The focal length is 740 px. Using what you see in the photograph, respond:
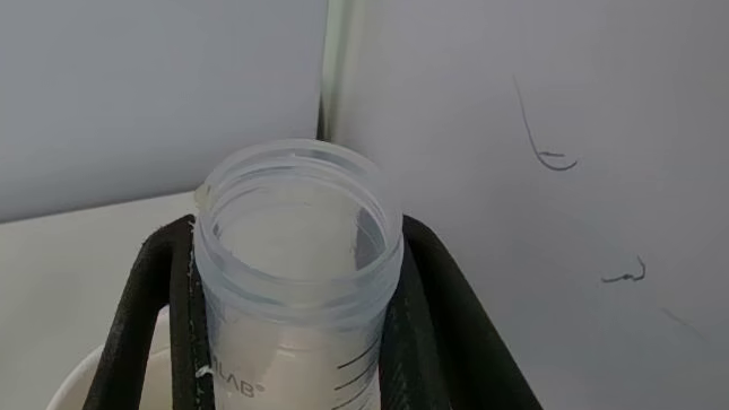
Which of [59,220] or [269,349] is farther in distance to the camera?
[59,220]

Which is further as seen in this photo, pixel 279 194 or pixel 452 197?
pixel 452 197

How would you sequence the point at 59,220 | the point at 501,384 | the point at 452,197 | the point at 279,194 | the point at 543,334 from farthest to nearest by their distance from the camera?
1. the point at 59,220
2. the point at 452,197
3. the point at 543,334
4. the point at 279,194
5. the point at 501,384

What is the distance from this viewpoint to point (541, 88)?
20.5 centimetres

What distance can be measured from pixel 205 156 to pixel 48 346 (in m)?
0.118

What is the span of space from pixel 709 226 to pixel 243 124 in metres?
0.214

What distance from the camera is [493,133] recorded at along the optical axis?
23.1 cm

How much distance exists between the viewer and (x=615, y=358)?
194 millimetres

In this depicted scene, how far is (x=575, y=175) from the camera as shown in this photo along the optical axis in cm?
19.8

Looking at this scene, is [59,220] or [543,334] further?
[59,220]

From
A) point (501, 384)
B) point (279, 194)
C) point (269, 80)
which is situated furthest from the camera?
point (269, 80)

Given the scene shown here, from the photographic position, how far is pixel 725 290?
0.159 m

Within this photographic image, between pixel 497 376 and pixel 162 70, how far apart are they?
0.780 ft

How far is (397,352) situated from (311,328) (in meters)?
0.013

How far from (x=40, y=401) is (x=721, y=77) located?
0.219 m

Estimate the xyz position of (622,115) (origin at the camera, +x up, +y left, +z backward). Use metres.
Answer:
(0.019, -0.056, -0.179)

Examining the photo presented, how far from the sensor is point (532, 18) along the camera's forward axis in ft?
0.673

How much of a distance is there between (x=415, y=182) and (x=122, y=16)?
0.128m

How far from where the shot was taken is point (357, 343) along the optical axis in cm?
11.1

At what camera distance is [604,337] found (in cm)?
19.7

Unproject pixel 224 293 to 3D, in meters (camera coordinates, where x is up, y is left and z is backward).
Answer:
(-0.013, 0.021, -0.106)

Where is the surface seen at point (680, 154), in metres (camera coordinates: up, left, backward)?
(0.010, -0.063, -0.165)

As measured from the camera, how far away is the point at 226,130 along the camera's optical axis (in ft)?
1.088
